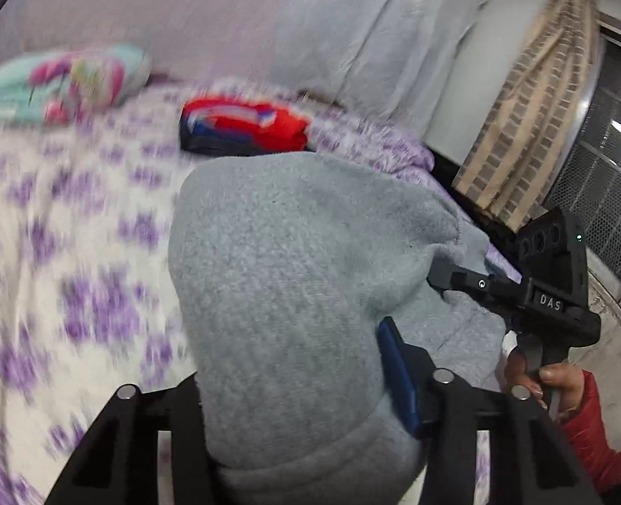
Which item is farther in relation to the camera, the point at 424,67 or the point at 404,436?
the point at 424,67

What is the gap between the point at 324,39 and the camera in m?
0.626

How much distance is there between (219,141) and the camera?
37.9 centimetres

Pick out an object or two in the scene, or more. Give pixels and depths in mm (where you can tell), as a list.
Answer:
- grey fleece pants (281, 277)
- curtain (529, 113): 548 mm

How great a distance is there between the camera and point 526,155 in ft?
1.992

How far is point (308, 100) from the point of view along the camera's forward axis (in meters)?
0.731

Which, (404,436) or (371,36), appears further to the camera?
(371,36)

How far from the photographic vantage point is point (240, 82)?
2.095 feet

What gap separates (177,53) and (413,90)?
0.843m

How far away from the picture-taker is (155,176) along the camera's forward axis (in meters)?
0.276

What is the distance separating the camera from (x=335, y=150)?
0.683 meters

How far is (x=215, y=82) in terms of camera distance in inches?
24.59

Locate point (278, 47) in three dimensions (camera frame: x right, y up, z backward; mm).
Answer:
(-99, 589, -617)

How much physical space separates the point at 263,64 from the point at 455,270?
767 mm

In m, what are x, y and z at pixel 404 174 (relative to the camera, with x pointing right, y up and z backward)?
(0.295, 0.249, -0.808)

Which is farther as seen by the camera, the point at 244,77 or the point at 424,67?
the point at 424,67

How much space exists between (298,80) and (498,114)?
2.016 feet

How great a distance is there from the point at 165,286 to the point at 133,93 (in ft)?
2.041
